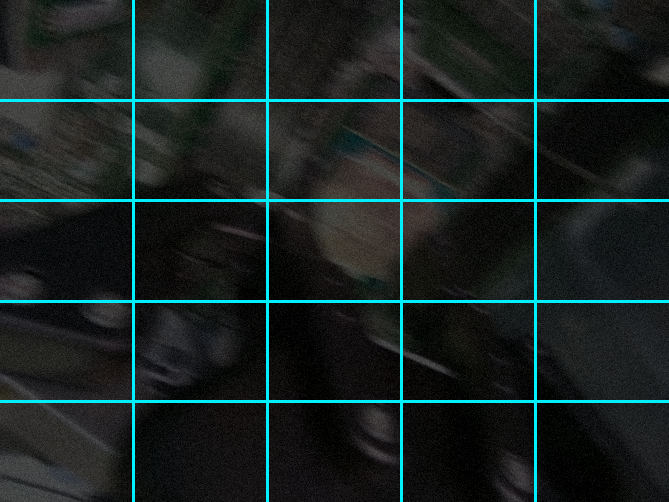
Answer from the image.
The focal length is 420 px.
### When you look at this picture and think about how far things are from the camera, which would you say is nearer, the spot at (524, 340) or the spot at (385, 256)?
the spot at (524, 340)

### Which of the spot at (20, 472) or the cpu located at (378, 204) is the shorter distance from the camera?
the cpu located at (378, 204)

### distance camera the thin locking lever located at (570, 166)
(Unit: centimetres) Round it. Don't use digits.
fourteen centimetres

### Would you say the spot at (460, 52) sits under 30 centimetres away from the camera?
yes

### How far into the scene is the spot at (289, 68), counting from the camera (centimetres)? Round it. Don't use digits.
seventeen centimetres

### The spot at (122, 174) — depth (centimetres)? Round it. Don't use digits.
twenty centimetres

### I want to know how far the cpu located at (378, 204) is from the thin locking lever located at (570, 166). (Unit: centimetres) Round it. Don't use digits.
six centimetres

